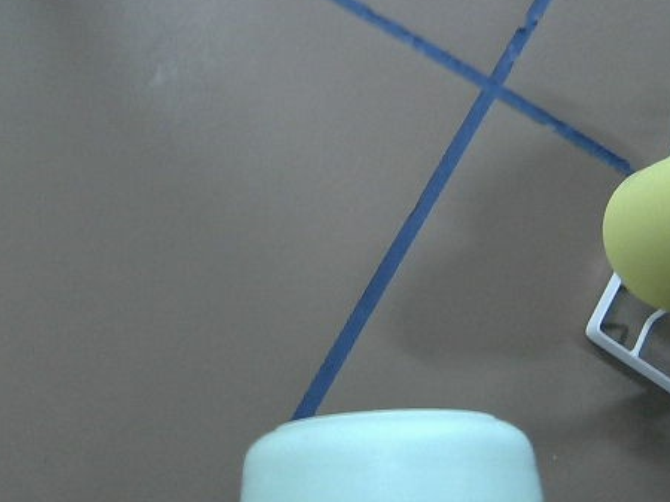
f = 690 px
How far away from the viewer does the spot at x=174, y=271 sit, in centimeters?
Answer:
about 39.0 centimeters
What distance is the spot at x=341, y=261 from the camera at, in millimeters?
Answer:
about 402 millimeters
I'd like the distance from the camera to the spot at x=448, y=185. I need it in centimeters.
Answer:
about 42.0 centimeters
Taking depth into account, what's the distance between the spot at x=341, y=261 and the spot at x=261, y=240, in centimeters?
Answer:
about 4.8 centimeters
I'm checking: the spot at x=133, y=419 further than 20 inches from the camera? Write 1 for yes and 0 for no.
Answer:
0
